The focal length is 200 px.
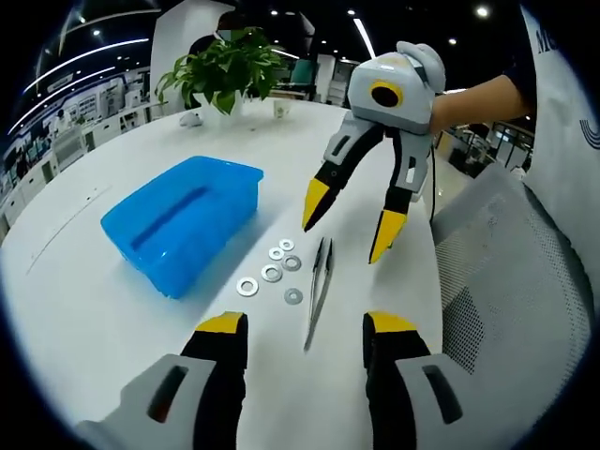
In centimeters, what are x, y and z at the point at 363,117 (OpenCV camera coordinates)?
(5.8, -10.6, 16.6)

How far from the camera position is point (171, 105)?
76.04 inches

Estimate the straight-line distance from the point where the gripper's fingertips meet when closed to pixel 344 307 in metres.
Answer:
0.058

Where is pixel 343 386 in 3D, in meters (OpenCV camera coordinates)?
(0.029, 0.117, 0.107)

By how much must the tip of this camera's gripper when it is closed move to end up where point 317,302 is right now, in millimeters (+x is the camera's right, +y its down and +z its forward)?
(8, 8, 47)

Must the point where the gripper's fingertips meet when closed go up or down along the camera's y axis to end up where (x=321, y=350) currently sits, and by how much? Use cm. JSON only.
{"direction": "down", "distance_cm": 3.6}

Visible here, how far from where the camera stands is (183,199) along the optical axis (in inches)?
9.38

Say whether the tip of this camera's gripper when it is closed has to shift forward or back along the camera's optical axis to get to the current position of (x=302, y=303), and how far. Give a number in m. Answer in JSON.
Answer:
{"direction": "forward", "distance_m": 0.045}

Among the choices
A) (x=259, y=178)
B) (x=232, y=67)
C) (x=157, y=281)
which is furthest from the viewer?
(x=232, y=67)

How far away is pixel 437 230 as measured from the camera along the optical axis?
28.0 cm

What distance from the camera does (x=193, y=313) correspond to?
135 millimetres

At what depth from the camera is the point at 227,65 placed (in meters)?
0.332

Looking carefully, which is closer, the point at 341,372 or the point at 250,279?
the point at 341,372

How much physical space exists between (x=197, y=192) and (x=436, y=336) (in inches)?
13.60

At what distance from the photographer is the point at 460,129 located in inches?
138.42

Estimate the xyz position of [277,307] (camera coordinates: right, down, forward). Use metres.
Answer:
(-0.021, 0.068, 0.154)

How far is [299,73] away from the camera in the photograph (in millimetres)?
1344

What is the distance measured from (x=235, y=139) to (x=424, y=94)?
0.466 meters

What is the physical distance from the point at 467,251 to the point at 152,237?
1.325ft

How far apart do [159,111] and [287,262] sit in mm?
3312

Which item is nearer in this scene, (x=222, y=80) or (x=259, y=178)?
(x=259, y=178)

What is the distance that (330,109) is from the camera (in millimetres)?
1169

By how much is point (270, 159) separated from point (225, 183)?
15.3cm

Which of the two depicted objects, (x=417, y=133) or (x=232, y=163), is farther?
(x=232, y=163)

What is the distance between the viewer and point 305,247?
21.1cm

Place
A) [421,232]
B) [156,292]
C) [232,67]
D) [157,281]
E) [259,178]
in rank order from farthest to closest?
[232,67] > [421,232] > [259,178] > [156,292] > [157,281]

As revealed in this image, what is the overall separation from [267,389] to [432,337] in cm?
15.3
